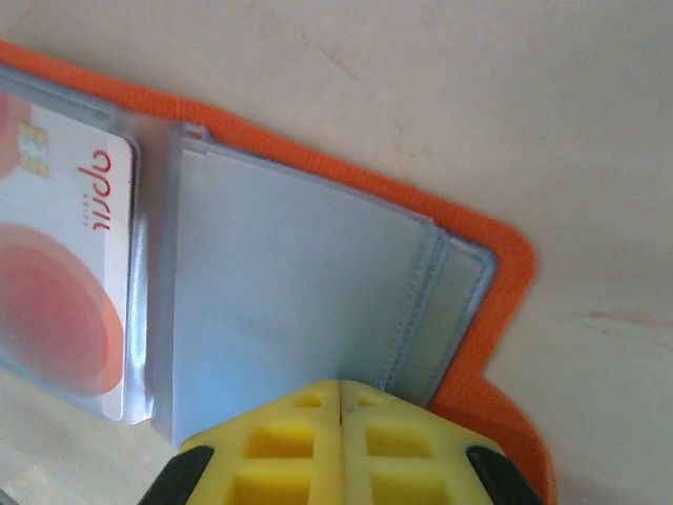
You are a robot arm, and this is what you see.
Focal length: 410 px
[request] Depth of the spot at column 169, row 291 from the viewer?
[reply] 10.1 cm from the camera.
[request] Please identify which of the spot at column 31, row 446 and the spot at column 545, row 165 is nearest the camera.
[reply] Looks like the spot at column 545, row 165.
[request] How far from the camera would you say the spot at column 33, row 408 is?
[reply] About 18.9 cm.
